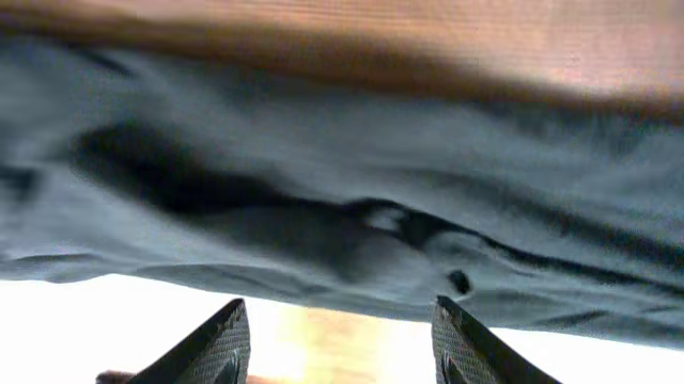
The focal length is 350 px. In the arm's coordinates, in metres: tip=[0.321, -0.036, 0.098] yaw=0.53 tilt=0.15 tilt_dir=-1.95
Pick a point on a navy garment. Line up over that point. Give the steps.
Navy garment: pixel (207, 176)
Going straight down, the gripper lands at: (365, 153)
Offset right in the picture ~ -0.093 m
Offset up in the picture ~ -0.022 m
Picture right, in the arm's axes = (cos(yaw), sin(yaw)) = (cos(0.53), sin(0.53)) = (0.863, 0.506)
Picture up, in the arm's axes = (-sin(yaw), cos(yaw)) = (-0.506, 0.863)
Move = offset right * picture right + offset up * picture up = -0.093 * (0.863, 0.506) + (-0.022) * (-0.506, 0.863) = (-0.069, -0.066) m
Target = tip + move = (0.321, -0.036) + (-0.069, -0.066) = (0.252, -0.102) m
Length of the move = sqrt((-0.069)**2 + (-0.066)**2) = 0.095 m
Already lined up (within 0.02 m)? 0.095 >= 0.02, so no
